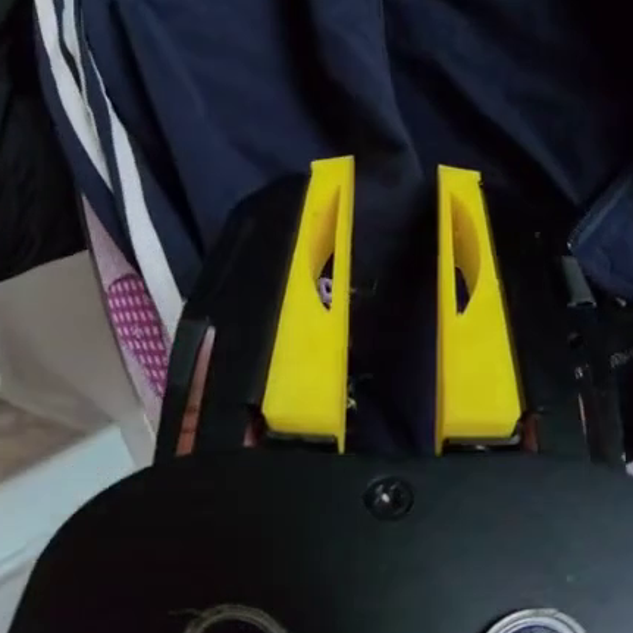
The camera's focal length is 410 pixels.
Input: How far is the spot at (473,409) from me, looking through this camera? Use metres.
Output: around 0.068 m
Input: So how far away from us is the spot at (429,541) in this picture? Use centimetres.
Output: around 5.1 cm
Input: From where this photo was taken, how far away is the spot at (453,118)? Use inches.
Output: around 6.8 in
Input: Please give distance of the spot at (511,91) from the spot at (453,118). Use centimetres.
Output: around 3.2 cm
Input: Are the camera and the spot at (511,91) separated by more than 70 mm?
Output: yes
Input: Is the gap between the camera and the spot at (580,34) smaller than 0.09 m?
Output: no
